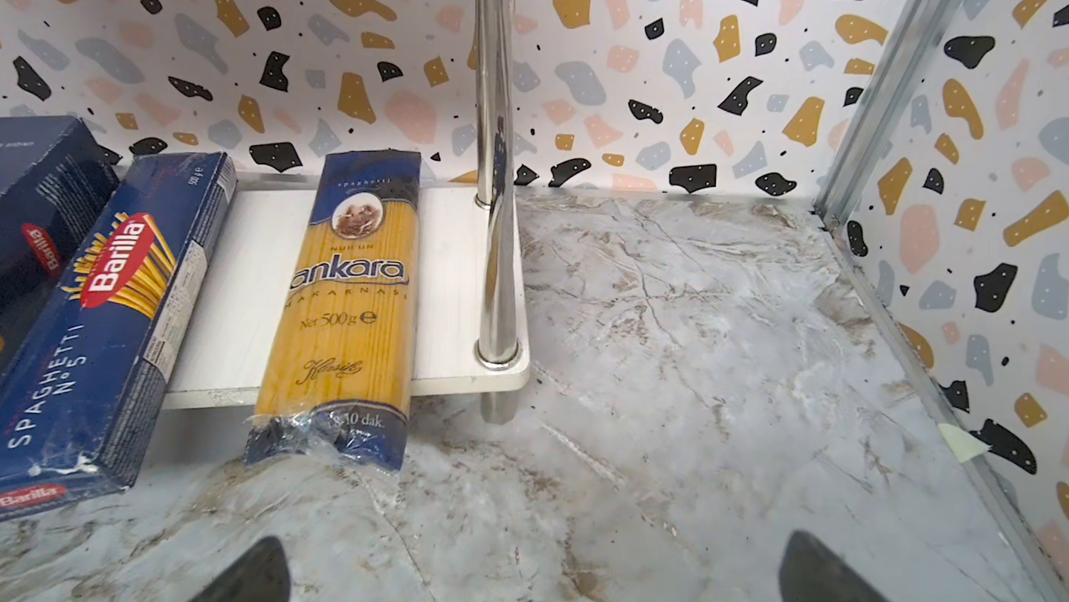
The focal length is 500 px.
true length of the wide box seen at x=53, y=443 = 262 mm
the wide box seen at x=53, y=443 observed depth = 229 mm
